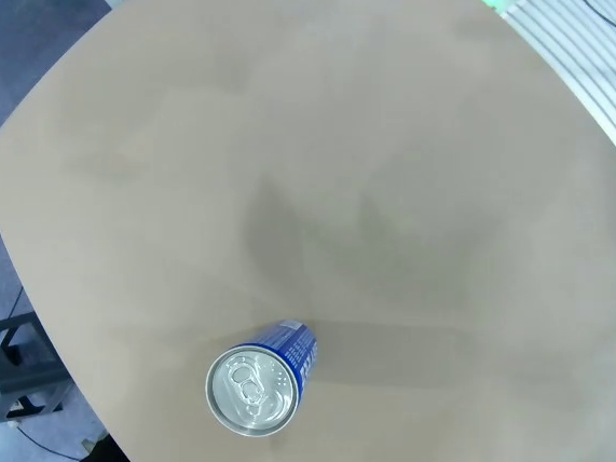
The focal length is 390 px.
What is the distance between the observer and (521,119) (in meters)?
0.292

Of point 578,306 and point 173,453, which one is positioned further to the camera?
point 173,453

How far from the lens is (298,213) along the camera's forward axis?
1.067ft

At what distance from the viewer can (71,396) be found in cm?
127.1

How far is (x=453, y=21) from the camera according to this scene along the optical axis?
0.930 feet

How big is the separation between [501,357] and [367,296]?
15.0cm

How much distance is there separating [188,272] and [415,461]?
0.311 metres

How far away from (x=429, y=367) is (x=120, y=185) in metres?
0.337

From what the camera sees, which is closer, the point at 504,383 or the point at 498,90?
the point at 498,90

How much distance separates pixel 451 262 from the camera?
320mm

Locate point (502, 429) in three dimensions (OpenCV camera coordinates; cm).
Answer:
(21.0, 21.0, 34.6)

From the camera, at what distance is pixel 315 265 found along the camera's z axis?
0.332 m

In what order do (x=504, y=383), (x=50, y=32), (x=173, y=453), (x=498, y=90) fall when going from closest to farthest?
(x=498, y=90) < (x=504, y=383) < (x=173, y=453) < (x=50, y=32)

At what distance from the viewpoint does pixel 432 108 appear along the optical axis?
0.299 metres

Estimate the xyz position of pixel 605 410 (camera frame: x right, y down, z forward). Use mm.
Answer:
(357, 209, 331)

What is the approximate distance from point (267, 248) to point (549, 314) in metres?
0.275

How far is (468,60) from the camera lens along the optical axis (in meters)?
0.288

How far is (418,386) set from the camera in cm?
34.4

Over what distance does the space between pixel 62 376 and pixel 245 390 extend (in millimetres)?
1364

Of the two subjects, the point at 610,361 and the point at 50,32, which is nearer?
the point at 610,361

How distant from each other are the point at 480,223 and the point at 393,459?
261mm

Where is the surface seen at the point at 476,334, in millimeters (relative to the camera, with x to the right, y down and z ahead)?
(156, 94, 330)

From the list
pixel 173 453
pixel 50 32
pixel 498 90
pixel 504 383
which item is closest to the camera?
pixel 498 90
